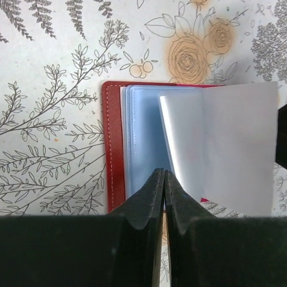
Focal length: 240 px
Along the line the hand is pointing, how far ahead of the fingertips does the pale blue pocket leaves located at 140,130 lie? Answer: Approx. 35 millimetres.
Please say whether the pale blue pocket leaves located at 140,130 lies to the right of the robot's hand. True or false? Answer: False.
